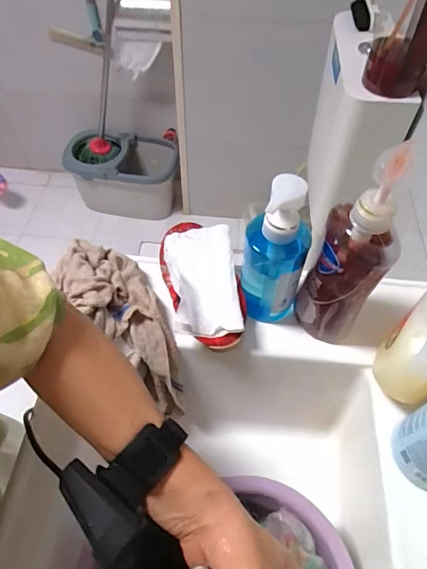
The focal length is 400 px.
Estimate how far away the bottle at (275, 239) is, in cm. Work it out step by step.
Edge pixels: (284, 173), (268, 323)
True size ≈ 16.1 cm
Size in the image = √((284 - 268)² + (323 - 173)²) = 151 px
Distance from the camera = focal length × true size / size in the image = 400 × 16.1 / 151 = 42.6 cm
